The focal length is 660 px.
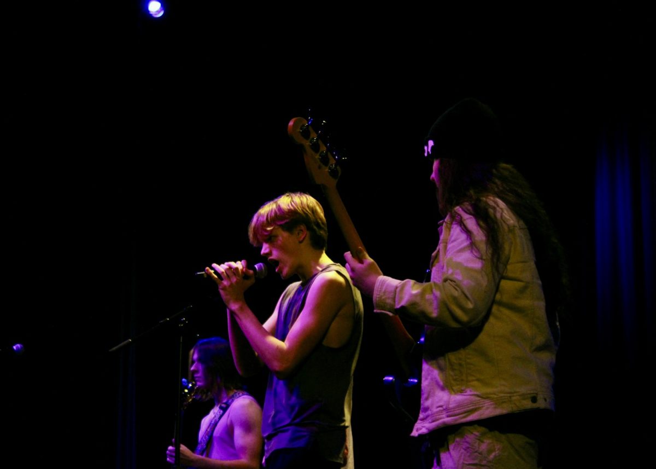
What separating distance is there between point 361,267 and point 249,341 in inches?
28.2

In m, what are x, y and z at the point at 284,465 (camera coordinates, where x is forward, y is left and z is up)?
(2.44, 0.16, -0.86)

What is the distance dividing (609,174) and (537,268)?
2.69 metres

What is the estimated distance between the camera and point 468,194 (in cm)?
209

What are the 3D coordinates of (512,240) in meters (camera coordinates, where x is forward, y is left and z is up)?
(1.97, -0.55, -0.02)

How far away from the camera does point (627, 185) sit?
436 centimetres

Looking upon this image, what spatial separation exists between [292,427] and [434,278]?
899 mm

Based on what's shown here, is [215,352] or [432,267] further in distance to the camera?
[215,352]

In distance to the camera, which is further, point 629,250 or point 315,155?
point 629,250

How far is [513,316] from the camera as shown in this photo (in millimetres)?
1942

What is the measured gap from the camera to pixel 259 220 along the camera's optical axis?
293 centimetres

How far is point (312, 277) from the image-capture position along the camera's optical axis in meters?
2.82

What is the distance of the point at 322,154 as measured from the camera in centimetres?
280

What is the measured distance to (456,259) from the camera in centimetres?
192

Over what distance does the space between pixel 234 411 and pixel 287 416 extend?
66.9 inches

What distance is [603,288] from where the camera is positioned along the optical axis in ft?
14.1

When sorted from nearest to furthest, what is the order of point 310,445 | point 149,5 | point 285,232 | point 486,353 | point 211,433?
point 486,353
point 310,445
point 285,232
point 211,433
point 149,5

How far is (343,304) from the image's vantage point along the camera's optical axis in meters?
2.70

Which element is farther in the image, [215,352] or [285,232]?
[215,352]

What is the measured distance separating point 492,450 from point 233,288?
1287 mm

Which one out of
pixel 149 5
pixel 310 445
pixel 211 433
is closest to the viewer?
pixel 310 445

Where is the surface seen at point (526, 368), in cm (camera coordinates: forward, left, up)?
(188, -57, -38)

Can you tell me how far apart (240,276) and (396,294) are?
3.12 feet
